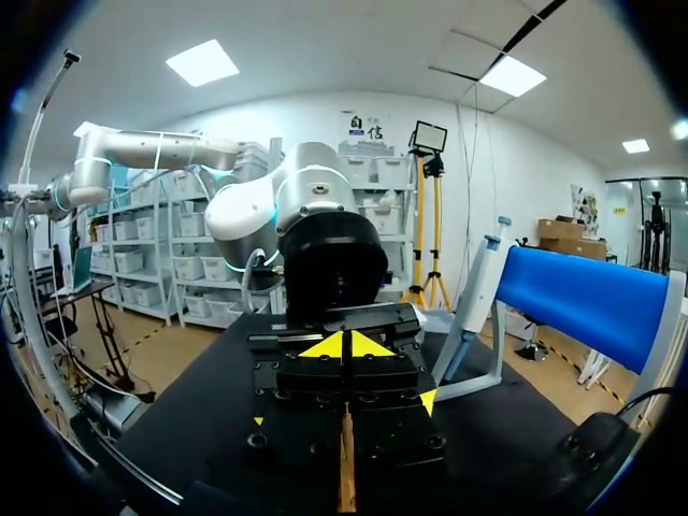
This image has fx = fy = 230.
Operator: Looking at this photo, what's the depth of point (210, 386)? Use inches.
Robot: around 12.3 inches
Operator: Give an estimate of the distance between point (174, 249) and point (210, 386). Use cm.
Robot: around 254.7 centimetres
